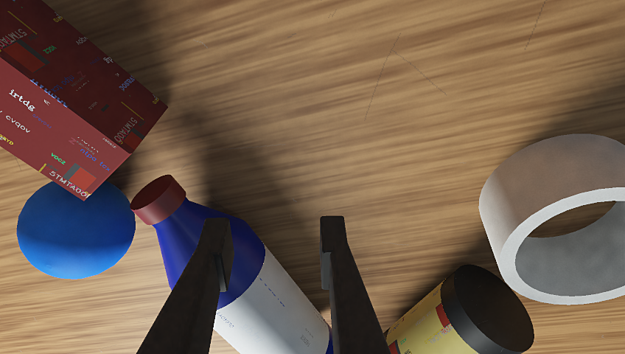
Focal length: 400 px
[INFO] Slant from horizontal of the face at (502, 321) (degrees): 90
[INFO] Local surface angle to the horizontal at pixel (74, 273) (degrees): 24
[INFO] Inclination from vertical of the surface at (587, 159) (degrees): 0
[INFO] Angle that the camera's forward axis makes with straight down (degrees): 38
